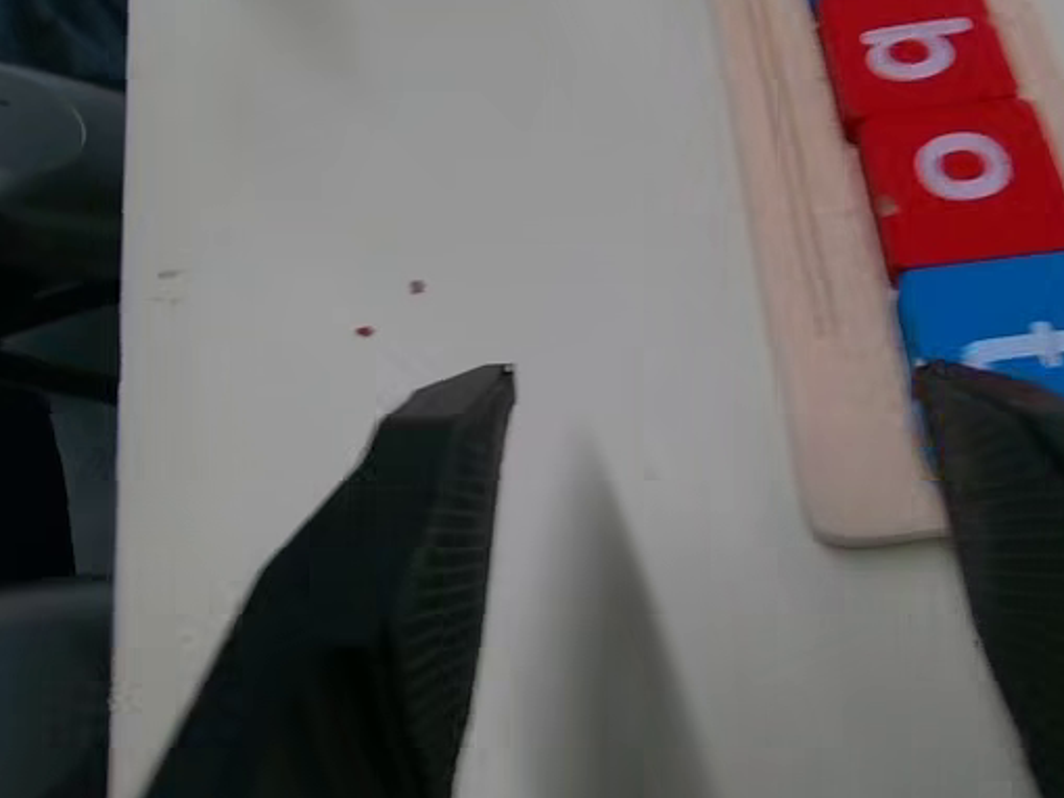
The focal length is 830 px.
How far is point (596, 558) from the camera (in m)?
0.137
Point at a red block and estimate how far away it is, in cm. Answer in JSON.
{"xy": [962, 178], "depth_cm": 14.8}
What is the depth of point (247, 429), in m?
0.153
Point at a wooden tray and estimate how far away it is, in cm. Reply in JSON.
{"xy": [868, 491], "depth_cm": 13.6}
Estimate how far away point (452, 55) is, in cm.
18.5
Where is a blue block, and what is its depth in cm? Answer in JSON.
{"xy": [1027, 318], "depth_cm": 13.5}
